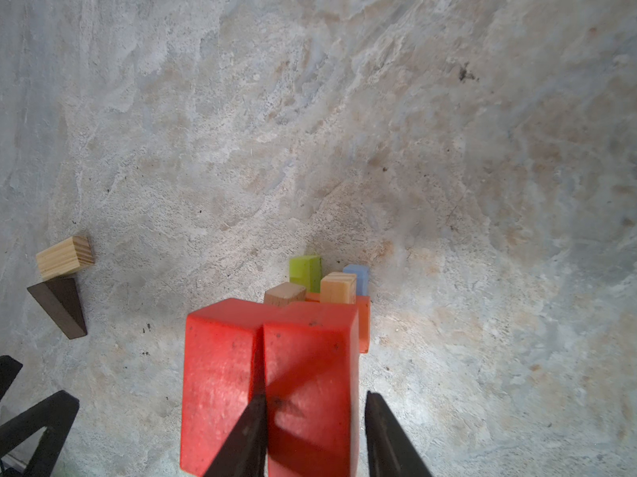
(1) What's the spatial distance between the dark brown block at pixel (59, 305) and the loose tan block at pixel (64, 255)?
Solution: It comes to 49 millimetres.
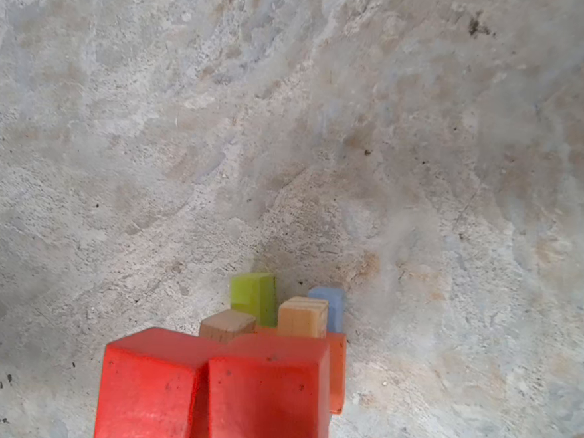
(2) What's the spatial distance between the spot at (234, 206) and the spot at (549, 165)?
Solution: It comes to 151 millimetres.
